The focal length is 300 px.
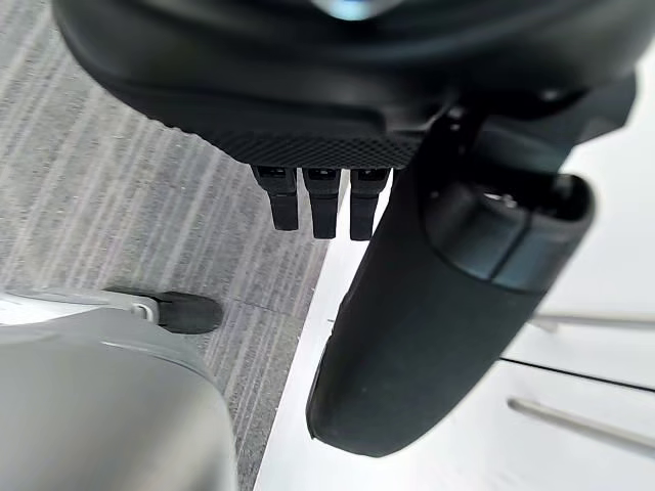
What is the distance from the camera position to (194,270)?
56.8cm

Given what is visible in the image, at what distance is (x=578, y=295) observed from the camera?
0.730ft

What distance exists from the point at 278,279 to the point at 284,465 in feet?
1.089

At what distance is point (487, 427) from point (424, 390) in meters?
0.236

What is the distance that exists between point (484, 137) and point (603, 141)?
11.45 inches

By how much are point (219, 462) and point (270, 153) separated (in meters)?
0.134

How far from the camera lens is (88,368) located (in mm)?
126

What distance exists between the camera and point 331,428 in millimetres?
78

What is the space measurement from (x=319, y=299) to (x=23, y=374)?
53.3 cm

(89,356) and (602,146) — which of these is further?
(602,146)

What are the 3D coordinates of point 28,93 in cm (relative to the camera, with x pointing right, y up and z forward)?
(-50.4, 26.6, 47.5)

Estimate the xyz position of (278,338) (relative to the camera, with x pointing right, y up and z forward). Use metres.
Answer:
(-0.129, -0.162, 0.627)

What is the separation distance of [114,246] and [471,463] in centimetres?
59.2

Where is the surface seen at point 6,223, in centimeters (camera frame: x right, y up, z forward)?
(-50.7, 5.4, 45.1)

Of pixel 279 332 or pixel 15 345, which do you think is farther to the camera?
pixel 279 332

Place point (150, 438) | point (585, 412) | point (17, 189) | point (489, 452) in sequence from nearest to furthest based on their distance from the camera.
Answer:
point (150, 438) → point (585, 412) → point (489, 452) → point (17, 189)

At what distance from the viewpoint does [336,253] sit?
0.655 m

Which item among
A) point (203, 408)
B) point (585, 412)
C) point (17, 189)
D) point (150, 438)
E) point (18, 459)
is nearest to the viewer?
point (18, 459)

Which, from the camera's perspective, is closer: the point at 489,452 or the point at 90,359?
the point at 90,359

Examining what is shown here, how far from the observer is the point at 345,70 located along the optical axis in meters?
0.042

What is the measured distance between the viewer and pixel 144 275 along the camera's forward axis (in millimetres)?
530

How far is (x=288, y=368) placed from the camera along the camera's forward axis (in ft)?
2.069

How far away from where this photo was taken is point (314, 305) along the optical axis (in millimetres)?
648
